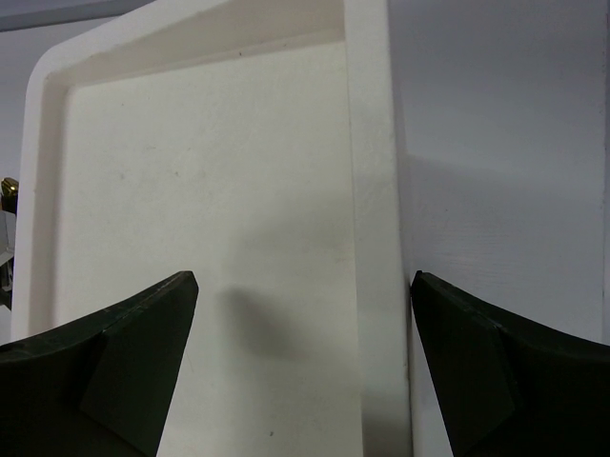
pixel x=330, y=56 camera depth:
161 mm.
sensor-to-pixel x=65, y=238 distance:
197 mm.
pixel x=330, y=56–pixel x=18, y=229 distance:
178 mm.
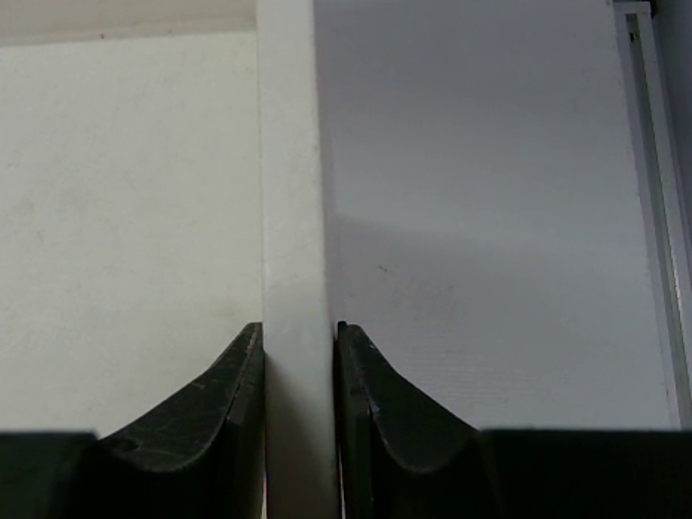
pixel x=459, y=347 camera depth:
395 mm.
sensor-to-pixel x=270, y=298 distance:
122 mm.
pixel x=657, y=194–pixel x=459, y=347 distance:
193 mm.
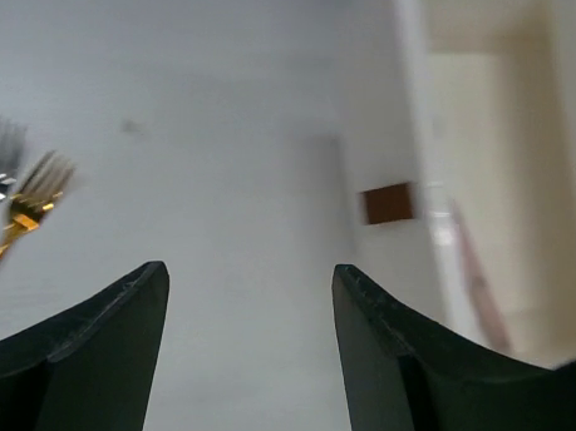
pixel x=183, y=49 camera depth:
435 mm.
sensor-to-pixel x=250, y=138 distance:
453 mm.
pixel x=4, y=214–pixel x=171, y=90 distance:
170 mm.
